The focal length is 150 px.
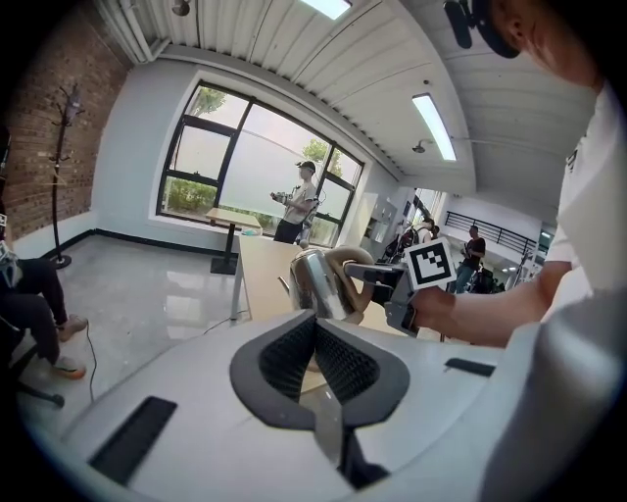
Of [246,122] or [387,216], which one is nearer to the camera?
[246,122]

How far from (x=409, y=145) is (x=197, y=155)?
3.575 metres

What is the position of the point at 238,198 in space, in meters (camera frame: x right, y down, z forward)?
(-1.254, -0.802, 2.219)

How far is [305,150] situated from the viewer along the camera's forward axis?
245.4cm

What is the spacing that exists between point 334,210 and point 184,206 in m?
2.862

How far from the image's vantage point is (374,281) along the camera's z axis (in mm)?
249

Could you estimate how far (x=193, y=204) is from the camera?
1883 mm

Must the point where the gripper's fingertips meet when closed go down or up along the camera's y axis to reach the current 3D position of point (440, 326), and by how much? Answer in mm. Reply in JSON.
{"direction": "down", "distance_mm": 72}

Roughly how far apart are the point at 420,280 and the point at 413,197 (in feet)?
17.155

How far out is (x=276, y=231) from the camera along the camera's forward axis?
78.67 inches

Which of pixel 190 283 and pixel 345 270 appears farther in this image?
pixel 190 283

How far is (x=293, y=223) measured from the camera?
187.7 cm

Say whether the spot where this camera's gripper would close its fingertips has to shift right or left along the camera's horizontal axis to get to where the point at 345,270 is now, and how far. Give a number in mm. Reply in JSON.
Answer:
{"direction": "right", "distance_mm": 54}

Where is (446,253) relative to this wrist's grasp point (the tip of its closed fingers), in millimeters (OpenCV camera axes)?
(170, -45, 52)

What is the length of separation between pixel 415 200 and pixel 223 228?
211.28 inches

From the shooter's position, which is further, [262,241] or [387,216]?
[387,216]

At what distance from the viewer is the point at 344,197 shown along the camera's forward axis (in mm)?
3255

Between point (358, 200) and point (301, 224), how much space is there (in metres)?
1.829

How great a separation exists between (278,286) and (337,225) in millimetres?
3059

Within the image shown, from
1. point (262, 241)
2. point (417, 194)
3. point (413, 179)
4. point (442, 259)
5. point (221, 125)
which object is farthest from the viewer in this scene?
point (417, 194)

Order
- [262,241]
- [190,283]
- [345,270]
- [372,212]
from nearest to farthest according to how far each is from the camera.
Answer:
[345,270]
[262,241]
[190,283]
[372,212]

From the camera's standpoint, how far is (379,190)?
3294 mm

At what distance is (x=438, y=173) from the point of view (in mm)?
2514

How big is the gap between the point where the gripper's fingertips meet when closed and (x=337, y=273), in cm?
19.4

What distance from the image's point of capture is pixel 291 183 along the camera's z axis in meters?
2.576

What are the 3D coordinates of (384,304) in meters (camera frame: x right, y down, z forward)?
(0.124, 0.102, 0.239)

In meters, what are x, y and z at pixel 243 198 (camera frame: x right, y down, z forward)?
(-1.183, -0.809, 2.256)
